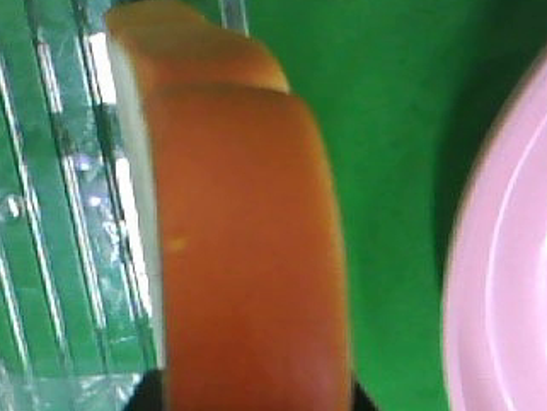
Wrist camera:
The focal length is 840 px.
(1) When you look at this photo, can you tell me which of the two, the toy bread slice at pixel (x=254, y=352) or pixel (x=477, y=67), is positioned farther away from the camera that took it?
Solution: pixel (x=477, y=67)
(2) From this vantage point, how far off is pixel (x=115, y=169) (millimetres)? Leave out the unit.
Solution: 211
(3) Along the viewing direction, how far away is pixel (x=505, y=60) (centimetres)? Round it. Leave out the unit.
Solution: 21
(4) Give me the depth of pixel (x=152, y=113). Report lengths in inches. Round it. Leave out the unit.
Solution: 4
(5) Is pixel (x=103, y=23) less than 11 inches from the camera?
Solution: Yes
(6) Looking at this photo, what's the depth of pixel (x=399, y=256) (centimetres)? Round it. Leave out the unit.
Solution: 22
